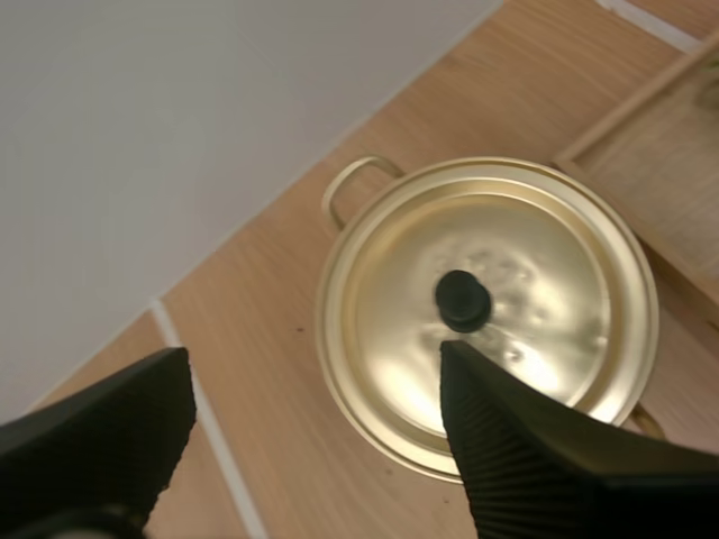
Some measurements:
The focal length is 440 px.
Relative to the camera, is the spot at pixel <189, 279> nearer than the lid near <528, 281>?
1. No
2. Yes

1. No

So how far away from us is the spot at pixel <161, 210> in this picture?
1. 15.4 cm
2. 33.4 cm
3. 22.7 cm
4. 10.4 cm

2. 33.4 cm

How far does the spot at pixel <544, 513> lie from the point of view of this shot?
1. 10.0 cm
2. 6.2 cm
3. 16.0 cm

2. 6.2 cm

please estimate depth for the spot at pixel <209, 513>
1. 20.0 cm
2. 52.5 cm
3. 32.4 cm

3. 32.4 cm

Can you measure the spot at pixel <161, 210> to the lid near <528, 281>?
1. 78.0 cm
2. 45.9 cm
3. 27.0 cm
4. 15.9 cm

3. 27.0 cm

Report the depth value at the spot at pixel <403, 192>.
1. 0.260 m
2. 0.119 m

1. 0.260 m

